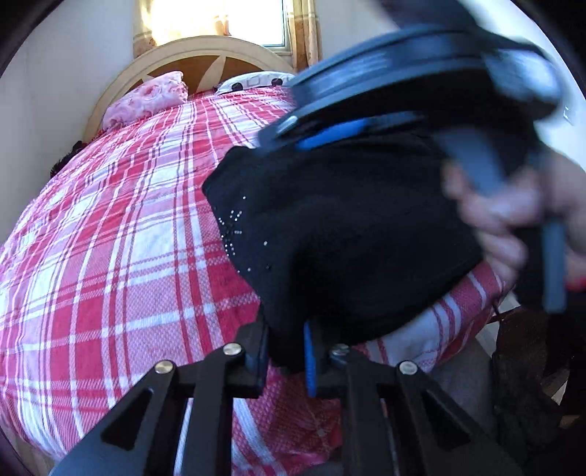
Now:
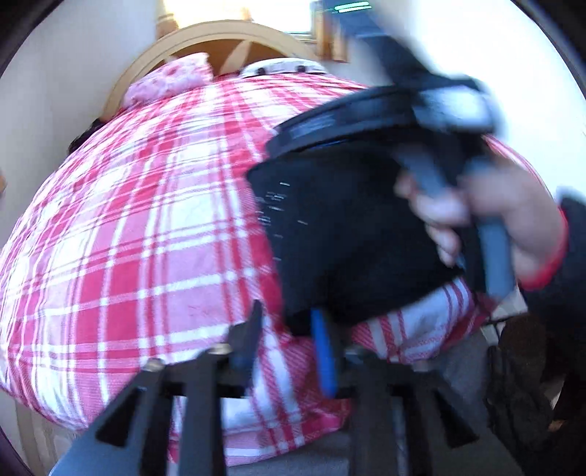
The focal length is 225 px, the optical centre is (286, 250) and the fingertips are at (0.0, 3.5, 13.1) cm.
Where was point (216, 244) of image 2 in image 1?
[175, 278]
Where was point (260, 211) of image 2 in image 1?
[220, 236]
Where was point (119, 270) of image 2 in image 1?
[85, 306]
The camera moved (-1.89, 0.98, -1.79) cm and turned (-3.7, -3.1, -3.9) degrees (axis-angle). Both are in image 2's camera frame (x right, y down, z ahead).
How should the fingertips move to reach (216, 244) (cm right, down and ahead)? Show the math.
Match in image 1: (175, 278)
Lens distortion: too large to triangulate
Depth ≈ 17.9 cm
Right of the camera ≈ -5.8 cm
Down from the camera ≈ -0.4 cm
From the fingertips = (right, down, depth) − fingertips = (-5.8, -0.4, 17.9) − (0.0, 3.5, 13.1) = (-5.8, -3.9, 4.8) cm
Would closing now pinch that exact spot? no
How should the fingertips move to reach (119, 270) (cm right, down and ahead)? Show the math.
Match in image 1: (85, 306)
Lens distortion: too large to triangulate
Depth ≈ 15.9 cm
Right of the camera ≈ -14.8 cm
Down from the camera ≈ 1.8 cm
From the fingertips = (right, down, depth) − fingertips = (-14.8, 1.8, 15.9) − (0.0, 3.5, 13.1) = (-14.8, -1.7, 2.8) cm
Would closing now pinch that exact spot? no
